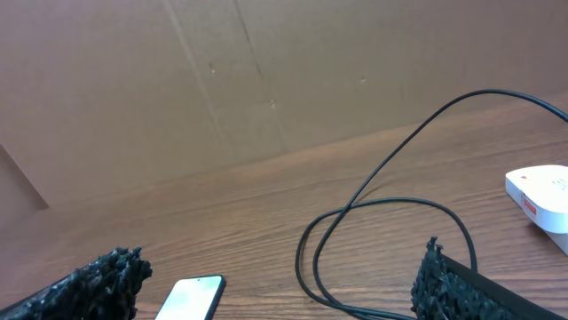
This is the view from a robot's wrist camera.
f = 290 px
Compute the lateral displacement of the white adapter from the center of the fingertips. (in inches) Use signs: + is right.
9.0

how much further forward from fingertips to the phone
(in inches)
6.6

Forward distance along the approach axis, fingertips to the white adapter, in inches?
5.8

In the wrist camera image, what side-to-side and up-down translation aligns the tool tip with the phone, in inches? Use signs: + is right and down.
-4.2, 8.9

